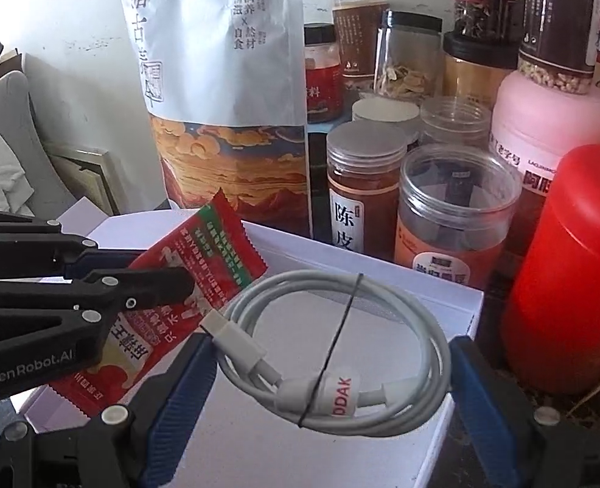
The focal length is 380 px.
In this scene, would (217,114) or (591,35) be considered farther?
(217,114)

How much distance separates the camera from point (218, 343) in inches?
4.48

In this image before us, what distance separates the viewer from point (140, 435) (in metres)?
0.069

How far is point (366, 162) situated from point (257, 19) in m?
0.122

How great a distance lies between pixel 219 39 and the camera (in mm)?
224

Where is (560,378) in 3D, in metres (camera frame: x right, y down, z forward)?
(0.171, 0.091, 0.193)

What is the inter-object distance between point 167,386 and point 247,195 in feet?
0.718

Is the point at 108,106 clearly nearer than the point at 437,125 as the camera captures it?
No

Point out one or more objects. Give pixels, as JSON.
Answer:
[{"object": "coiled white cable", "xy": [332, 353]}]

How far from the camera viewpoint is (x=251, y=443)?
215mm

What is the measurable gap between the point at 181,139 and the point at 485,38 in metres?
0.277

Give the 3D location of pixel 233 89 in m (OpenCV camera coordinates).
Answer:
(-0.047, -0.106, 0.241)

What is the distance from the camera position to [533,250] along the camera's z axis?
0.199m

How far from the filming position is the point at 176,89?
26.5cm

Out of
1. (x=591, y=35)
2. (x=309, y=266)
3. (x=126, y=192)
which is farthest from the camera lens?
(x=126, y=192)

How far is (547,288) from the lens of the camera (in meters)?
0.182

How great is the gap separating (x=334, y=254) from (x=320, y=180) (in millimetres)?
64

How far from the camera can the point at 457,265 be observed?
232mm
